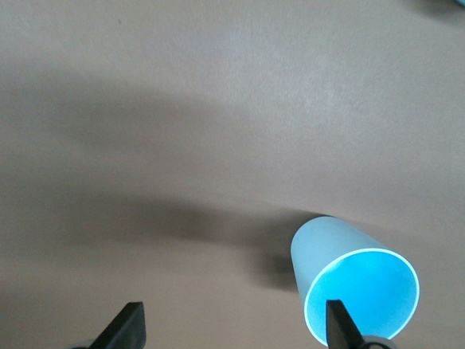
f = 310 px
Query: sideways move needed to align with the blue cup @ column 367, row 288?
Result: Right 9.4cm.
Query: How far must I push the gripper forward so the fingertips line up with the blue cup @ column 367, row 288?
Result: 6.3cm.
